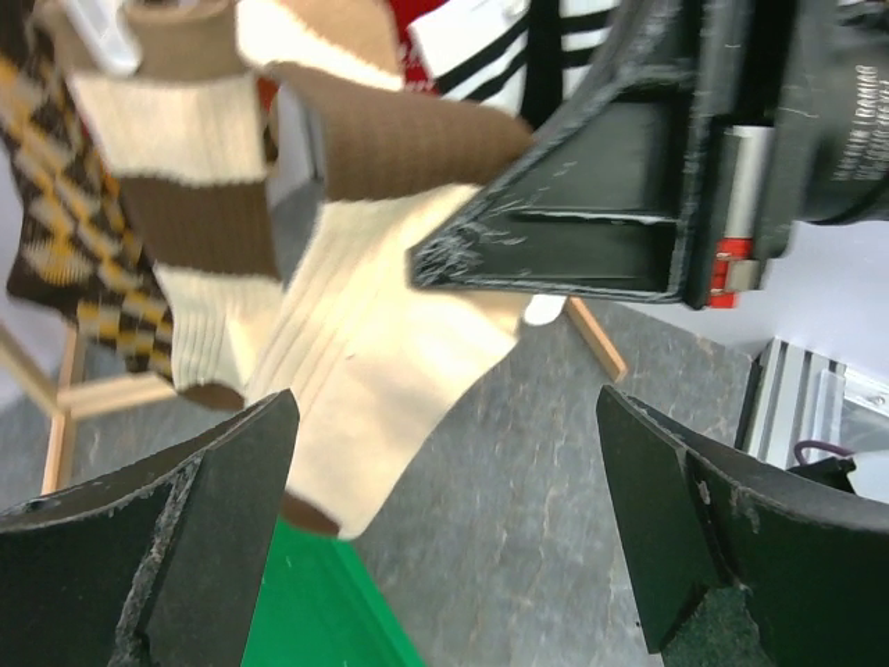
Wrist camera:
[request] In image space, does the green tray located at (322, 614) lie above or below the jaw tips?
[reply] The green tray located at (322, 614) appears below the jaw tips in the shot.
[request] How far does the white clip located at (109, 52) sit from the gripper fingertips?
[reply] I'd put it at 19.2 centimeters.
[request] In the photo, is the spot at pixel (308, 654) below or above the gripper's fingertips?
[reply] The spot at pixel (308, 654) appears below the gripper's fingertips in the photo.
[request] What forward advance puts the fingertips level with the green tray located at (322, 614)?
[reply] Approximately 3.0 centimeters.
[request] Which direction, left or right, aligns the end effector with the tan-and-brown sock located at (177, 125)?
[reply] Should be left.
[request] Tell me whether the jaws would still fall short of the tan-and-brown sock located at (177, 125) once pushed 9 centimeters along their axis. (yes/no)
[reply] Yes.
